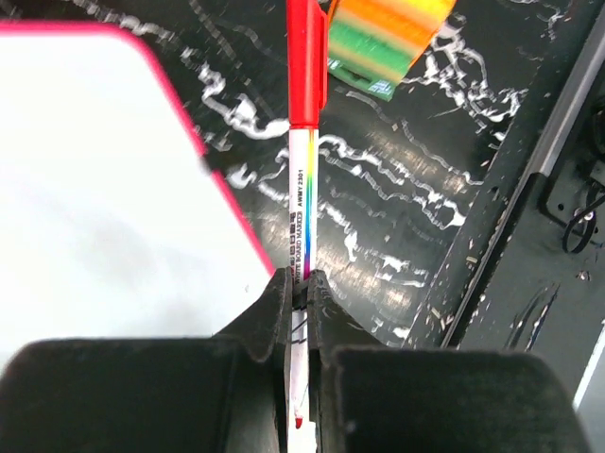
[INFO] which farther the point at (276, 99) or the point at (63, 55): The point at (276, 99).
[INFO] which farther the point at (530, 260) or the point at (473, 405): The point at (530, 260).
[INFO] which farther the point at (394, 112) or the point at (27, 431): The point at (394, 112).
[INFO] the point at (467, 178) distance from viewpoint: 12.2 inches.
[INFO] range the point at (473, 405) to the point at (530, 260): 13.4 inches.
[INFO] real distance the point at (276, 99) to the point at (394, 112): 3.8 inches.
